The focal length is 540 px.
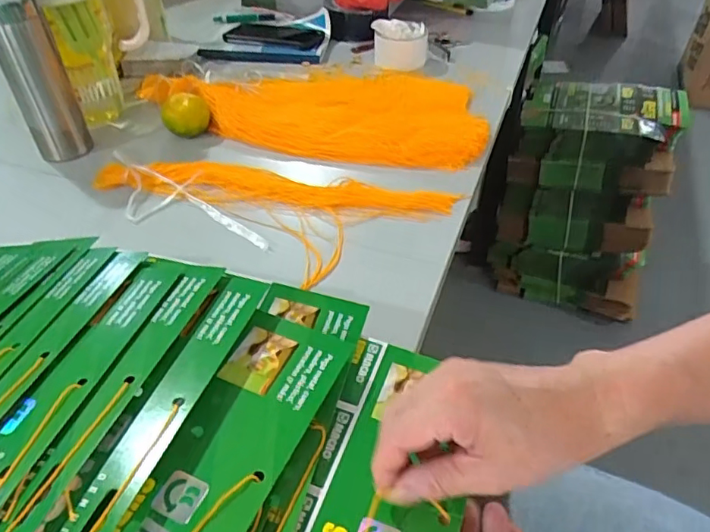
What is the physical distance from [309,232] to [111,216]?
8.63 inches

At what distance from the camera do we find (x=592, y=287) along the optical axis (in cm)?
140.7

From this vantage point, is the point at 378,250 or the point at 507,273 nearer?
the point at 378,250

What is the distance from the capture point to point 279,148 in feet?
2.206

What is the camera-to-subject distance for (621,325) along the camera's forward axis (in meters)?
1.454

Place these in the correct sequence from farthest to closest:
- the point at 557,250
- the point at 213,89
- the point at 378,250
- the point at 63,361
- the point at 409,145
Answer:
the point at 557,250
the point at 213,89
the point at 409,145
the point at 378,250
the point at 63,361

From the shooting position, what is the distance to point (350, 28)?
935mm

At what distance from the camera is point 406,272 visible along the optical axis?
52.7cm

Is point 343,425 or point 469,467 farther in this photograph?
point 343,425

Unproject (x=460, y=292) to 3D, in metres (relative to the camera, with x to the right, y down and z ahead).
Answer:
(0.289, 0.074, 1.495)

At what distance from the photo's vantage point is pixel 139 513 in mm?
295

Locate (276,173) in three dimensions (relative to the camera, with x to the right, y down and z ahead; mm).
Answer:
(-95, -112, 656)

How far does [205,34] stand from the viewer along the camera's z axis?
102.7 cm

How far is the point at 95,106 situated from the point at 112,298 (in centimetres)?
42.9

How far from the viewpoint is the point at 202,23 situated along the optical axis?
1.030 m

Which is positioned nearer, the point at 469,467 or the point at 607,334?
the point at 469,467

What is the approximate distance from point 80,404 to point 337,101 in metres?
0.546

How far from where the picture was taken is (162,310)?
379 mm

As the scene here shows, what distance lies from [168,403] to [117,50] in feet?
1.937

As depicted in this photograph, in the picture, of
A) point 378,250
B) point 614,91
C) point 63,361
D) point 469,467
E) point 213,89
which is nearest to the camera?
point 469,467

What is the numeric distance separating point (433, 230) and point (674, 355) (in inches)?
11.67

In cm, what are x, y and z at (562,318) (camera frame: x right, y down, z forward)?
(56.1, 14.3, 147.2)

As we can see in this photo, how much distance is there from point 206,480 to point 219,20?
0.928 meters
